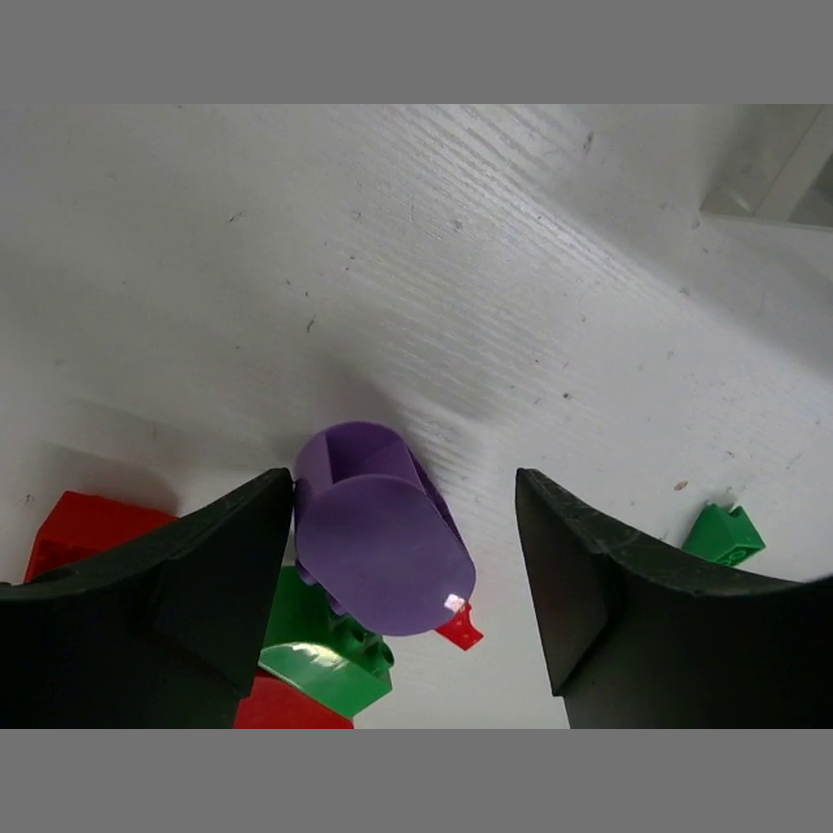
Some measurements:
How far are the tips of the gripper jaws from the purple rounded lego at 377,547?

The gap is 1.1 inches.

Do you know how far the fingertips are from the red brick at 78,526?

Close to 3.4 inches.

